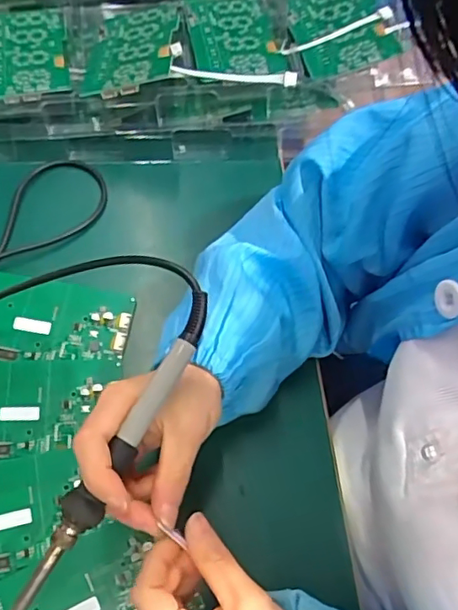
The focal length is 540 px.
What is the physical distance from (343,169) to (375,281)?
83 mm

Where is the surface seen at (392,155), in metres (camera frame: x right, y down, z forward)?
(0.099, -0.090, 0.357)

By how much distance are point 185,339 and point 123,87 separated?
0.935 feet

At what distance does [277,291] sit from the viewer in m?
0.387

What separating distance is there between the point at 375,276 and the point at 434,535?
0.638 ft

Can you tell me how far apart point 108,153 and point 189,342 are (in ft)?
0.970

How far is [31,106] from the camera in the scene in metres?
0.501

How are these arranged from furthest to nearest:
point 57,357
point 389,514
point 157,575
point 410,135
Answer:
point 57,357, point 410,135, point 389,514, point 157,575

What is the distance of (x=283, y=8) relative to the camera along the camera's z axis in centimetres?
60.9

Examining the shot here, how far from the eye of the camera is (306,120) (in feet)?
1.780

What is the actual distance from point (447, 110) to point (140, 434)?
9.86 inches

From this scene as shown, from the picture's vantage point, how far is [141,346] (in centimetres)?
43.7

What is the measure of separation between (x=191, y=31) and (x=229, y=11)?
0.169 ft

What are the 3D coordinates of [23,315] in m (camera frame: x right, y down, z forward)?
(-0.170, 0.010, 0.434)

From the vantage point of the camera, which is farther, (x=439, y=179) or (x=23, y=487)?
(x=23, y=487)

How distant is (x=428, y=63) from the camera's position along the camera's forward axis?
0.585 metres

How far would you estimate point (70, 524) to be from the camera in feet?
0.850

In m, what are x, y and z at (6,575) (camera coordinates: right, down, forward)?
(-0.153, 0.186, 0.338)

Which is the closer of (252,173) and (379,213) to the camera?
(379,213)

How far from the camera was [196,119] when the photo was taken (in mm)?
517

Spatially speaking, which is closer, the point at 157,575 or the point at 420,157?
the point at 157,575

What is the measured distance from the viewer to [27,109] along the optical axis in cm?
50.1

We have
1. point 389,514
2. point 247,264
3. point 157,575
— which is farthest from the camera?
point 247,264
